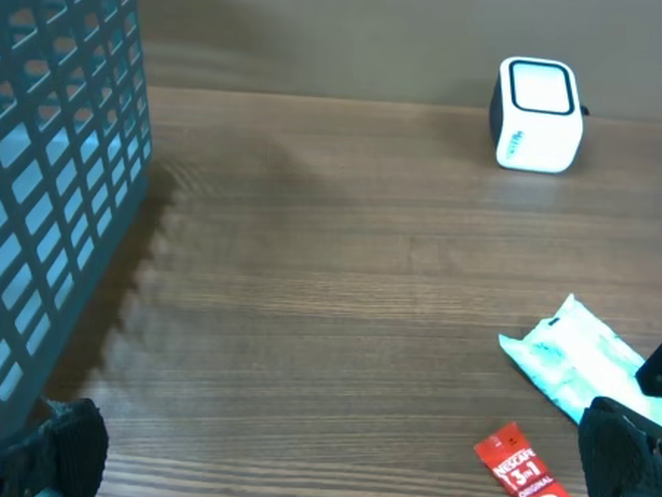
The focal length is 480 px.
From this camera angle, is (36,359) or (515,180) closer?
(36,359)

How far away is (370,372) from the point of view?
348mm

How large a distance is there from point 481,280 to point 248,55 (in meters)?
0.43

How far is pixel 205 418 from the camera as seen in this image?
1.039 feet

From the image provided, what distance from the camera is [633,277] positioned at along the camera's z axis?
0.43m

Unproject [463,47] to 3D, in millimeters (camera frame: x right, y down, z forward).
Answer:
(172, -259, 615)

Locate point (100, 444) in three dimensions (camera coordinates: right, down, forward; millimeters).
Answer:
(-46, 39, 95)

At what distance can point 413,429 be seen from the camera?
1.041 ft

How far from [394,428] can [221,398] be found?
119 mm

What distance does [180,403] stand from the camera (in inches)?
12.74

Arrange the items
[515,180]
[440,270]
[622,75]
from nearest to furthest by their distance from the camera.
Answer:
[440,270] → [515,180] → [622,75]

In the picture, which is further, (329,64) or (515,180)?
(329,64)

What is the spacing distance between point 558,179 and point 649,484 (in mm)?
531

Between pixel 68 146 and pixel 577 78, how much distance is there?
0.62 meters

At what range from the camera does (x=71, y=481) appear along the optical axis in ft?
0.28

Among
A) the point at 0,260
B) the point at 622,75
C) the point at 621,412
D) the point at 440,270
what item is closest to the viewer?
the point at 621,412

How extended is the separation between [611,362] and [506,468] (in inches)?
4.83

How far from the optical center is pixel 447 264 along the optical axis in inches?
17.10

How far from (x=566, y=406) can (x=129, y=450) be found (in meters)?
0.29

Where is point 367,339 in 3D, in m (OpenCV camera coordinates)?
(0.029, 0.071, 0.369)

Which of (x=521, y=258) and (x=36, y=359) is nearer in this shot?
(x=36, y=359)

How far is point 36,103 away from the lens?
0.26m

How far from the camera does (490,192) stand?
51.9 cm
